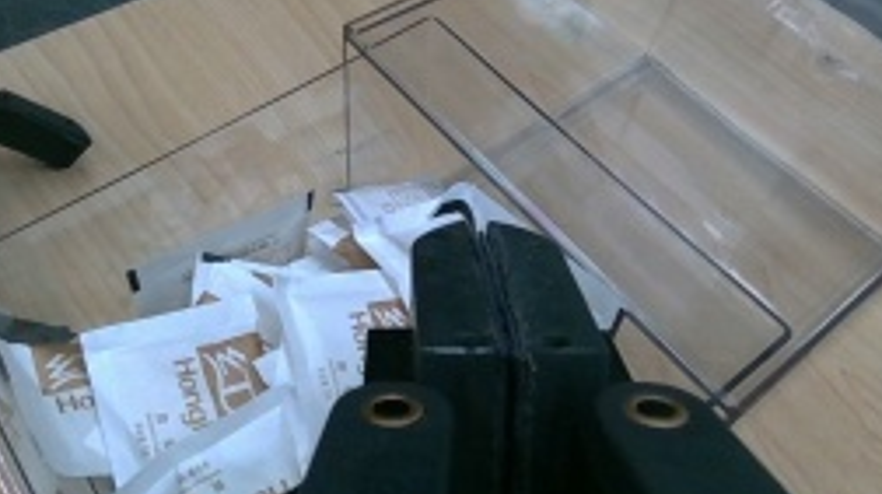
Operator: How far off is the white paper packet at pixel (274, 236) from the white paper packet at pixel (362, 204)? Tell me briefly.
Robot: Best guess: 3.2 centimetres.
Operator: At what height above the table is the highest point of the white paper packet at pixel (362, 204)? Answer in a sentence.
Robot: Its top is 5.6 centimetres up.
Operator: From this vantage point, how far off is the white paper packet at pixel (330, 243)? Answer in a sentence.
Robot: The depth is 26.2 centimetres.
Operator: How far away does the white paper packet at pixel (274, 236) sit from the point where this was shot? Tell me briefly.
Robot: Roughly 26.3 centimetres.
